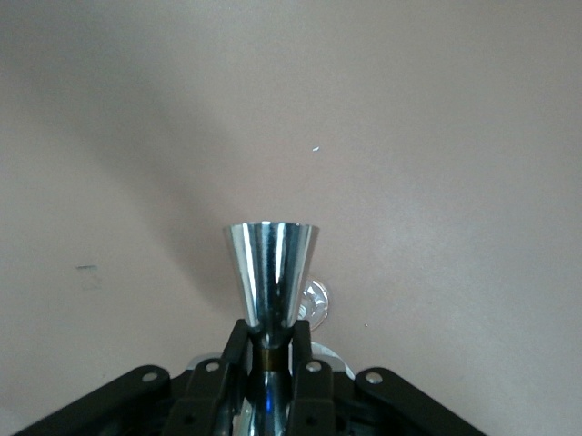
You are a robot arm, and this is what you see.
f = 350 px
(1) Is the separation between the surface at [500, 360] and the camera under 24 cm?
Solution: No.
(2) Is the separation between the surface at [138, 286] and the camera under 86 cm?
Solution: Yes.
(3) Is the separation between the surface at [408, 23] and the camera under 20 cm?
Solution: No.
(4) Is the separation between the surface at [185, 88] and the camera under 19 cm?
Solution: No.
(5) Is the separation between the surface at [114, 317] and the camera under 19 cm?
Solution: No.
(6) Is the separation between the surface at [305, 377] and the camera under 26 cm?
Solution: Yes.
